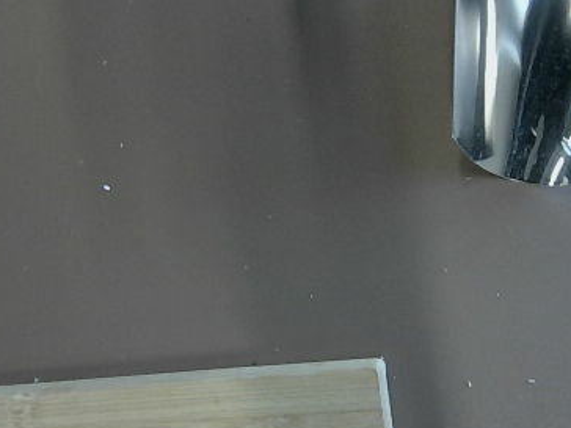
d(the surface at column 240, row 174, the surface at column 356, row 240): 66 millimetres
d(the surface at column 221, row 422, the surface at column 438, row 317): 116 millimetres
d(the surface at column 349, row 311, the surface at column 254, row 388): 58 millimetres
camera-to-surface at column 356, row 240 distance: 349 millimetres
camera depth of the surface at column 450, row 5: 329 millimetres
